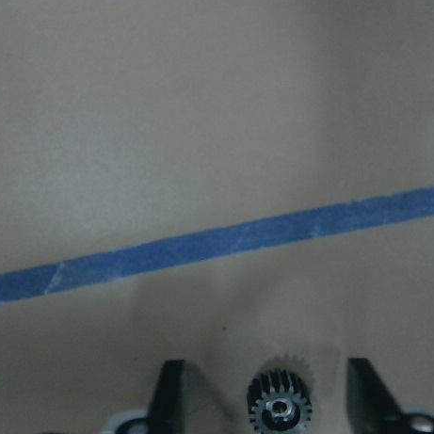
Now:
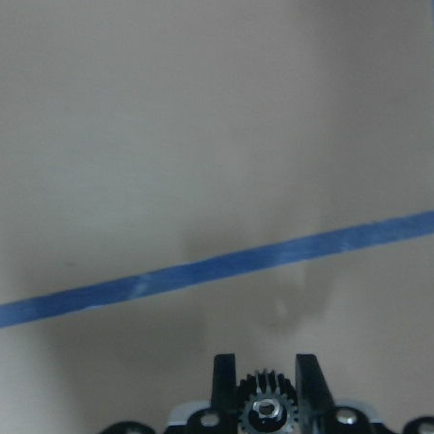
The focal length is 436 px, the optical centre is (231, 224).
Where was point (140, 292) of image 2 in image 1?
[57, 285]
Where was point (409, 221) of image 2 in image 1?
[396, 201]
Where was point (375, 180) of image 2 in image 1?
[355, 147]
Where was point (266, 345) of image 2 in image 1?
[218, 352]
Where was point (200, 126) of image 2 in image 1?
[129, 71]
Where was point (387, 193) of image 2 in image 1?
[370, 165]
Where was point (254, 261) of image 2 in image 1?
[202, 248]
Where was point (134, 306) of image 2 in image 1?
[49, 303]
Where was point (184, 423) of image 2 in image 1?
on the gripper
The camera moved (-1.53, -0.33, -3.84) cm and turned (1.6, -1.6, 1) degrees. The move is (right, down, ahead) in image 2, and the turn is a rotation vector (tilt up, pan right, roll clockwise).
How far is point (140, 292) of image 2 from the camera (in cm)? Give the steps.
In image 1: (57, 285)
Lens distortion: small
With the camera's turn undone = (57, 285) rotated by (-1.6, 1.6, -1) degrees = (71, 300)
Shift in x = 71 - 140 = -69 px
Pixels from centre = 71 - 231 = -160 px
Depth = (focal length * move right - pixels from centre * move ahead) / shift = (436 * (-1.53) - (-160) * (-3.84)) / (-69) = (-667.08 - 614.4) / (-69) = -1281.48 / (-69) = 18.6 cm
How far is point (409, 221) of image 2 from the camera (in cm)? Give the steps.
In image 1: (396, 201)
Lens distortion: small
With the camera's turn undone = (396, 201) rotated by (-1.6, 1.6, -1) degrees = (410, 210)
Shift in y = 210 - 221 = -11 px
Pixels from centre = 210 - 224 = -14 px
Depth = (focal length * move down - pixels from centre * move ahead) / shift = (436 * (-0.33) - (-14) * (-3.84)) / (-11) = (-143.88 - 53.76) / (-11) = -197.64 / (-11) = 18.0 cm
